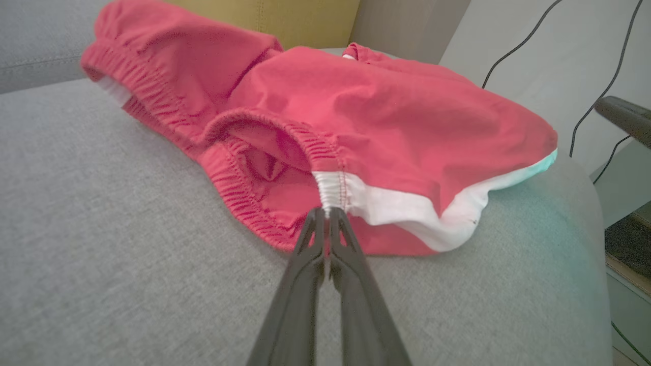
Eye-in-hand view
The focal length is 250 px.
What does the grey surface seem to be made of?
It seems to be covered in woven fabric, like upholstery.
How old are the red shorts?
Can't tell from a photo.
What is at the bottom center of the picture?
The gripper's dark fingers.
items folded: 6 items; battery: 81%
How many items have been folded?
6 items.
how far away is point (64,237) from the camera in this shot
11.3 cm
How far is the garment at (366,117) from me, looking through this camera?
16.4 cm
